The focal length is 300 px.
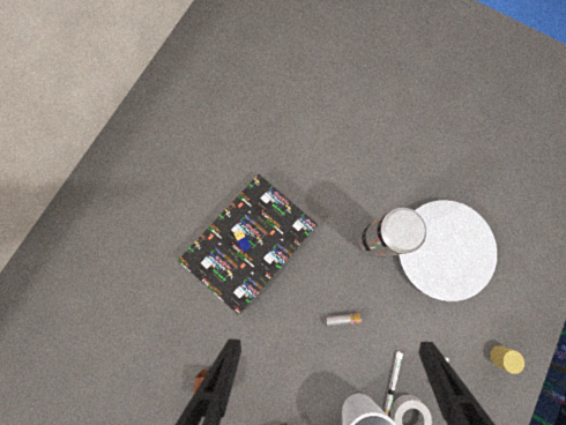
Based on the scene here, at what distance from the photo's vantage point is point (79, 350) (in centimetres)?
45.5

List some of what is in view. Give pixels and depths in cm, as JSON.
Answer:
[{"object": "battery", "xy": [342, 319], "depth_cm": 42.9}, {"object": "USB stick", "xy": [243, 240], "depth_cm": 44.1}, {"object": "pencil", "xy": [393, 381], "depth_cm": 41.6}, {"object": "can", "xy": [394, 233], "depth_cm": 33.0}, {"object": "book", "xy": [265, 235], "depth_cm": 45.0}]

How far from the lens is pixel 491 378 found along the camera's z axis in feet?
1.364

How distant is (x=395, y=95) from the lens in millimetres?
505

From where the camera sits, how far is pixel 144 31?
497 mm

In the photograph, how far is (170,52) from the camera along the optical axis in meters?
0.537

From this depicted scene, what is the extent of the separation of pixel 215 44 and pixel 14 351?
55.2cm

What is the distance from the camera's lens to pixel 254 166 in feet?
1.618

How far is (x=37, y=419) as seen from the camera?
0.441m

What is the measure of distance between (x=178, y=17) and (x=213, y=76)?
0.401ft

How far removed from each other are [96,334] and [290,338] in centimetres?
27.6

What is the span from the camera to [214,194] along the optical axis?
1.600 feet

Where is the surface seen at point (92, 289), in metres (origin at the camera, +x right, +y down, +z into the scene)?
(-0.273, 0.113, 0.470)

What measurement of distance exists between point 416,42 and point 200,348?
616 mm

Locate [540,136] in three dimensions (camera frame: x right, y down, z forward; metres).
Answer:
(0.441, -0.129, 0.480)
